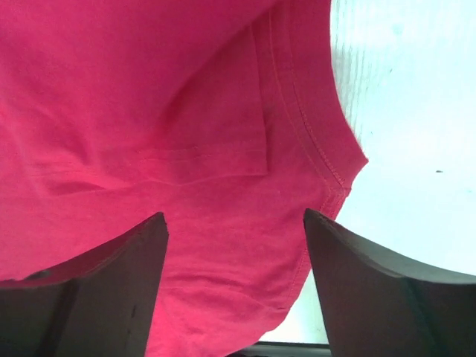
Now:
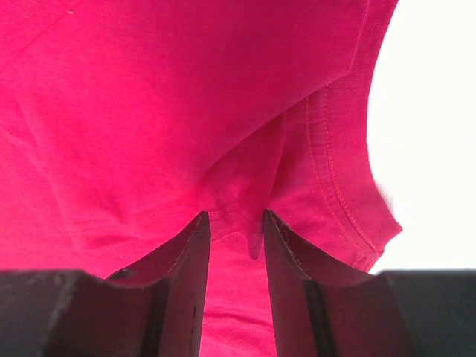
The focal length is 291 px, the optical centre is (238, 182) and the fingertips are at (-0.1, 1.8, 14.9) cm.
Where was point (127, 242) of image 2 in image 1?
[94, 191]
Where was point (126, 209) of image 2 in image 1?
[90, 149]
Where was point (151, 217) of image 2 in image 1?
[118, 161]
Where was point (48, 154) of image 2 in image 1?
[5, 84]
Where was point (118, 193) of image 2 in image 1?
[81, 130]
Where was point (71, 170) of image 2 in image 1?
[29, 105]
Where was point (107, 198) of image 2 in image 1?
[69, 137]
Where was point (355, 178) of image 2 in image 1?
[323, 106]
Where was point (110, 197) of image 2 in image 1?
[73, 135]
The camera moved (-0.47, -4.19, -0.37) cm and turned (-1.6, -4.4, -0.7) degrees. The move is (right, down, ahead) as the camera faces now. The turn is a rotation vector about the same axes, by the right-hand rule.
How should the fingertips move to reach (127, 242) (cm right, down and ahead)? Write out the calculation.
In image 1: (94, 191)
Lens distortion: small
With the camera's turn undone = (94, 191) rotated by (1.6, 4.4, 0.7) degrees = (121, 181)
Disparity in y = 181 - 242 = -61 px
Pixels from centre = 181 - 182 = -1 px
Depth = (focal length · move down - pixels from centre · move ahead) / disparity = (291 · (-4.19) - (-1) · (-0.37)) / (-61) = (-1219.29 - 0.37) / (-61) = -1219.66 / (-61) = 20.0 cm
Right of the camera = (x - centre x) · depth / focal length = (127 - 238) · 20.0 / 291 = -7.6 cm
Down from the camera = (y - centre y) · depth / focal length = (242 - 182) · 20.0 / 291 = 4.1 cm
Offset = (right, down, depth) - fingertips = (-7.6, 4.1, 20.0) - (-0.1, 1.8, 14.9) = (-7.5, 2.3, 5.1) cm
Between the fingers? no
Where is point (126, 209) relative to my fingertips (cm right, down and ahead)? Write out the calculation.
In image 1: (90, 149)
Lens distortion: small
With the camera's turn undone = (90, 149) rotated by (1.6, 4.4, 0.7) degrees = (117, 140)
Disparity in y = 140 - 209 = -69 px
Pixels from centre = 140 - 182 = -42 px
Depth = (focal length · move down - pixels from centre · move ahead) / disparity = (291 · (-4.19) - (-42) · (-0.37)) / (-69) = (-1219.29 - 15.54) / (-69) = -1234.83 / (-69) = 17.9 cm
Right of the camera = (x - centre x) · depth / focal length = (126 - 238) · 17.9 / 291 = -6.9 cm
Down from the camera = (y - centre y) · depth / focal length = (209 - 182) · 17.9 / 291 = 1.7 cm
Offset = (right, down, depth) - fingertips = (-6.9, 1.7, 17.9) - (-0.1, 1.8, 14.9) = (-6.8, -0.1, 3.0) cm
Between the fingers? no
